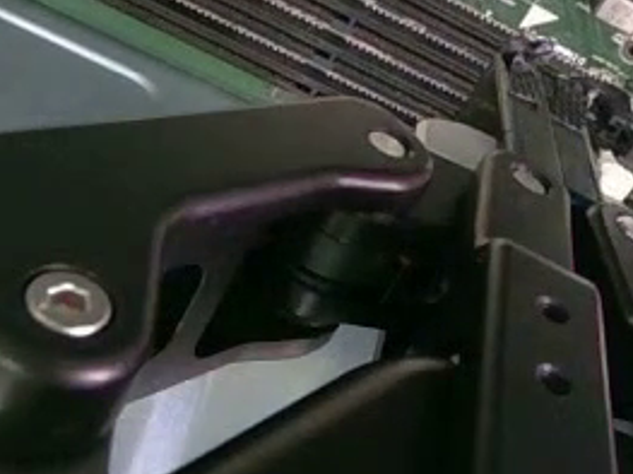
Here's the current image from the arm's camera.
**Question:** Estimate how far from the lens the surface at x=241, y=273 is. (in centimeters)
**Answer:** 11.2 centimeters

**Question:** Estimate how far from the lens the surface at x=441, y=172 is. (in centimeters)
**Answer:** 12.3 centimeters

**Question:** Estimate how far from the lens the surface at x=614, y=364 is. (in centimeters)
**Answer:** 10.7 centimeters

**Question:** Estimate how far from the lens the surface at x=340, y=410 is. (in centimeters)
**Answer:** 8.4 centimeters

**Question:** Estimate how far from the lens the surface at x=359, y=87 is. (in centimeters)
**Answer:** 22.0 centimeters

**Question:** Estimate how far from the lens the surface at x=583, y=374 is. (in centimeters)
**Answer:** 8.6 centimeters

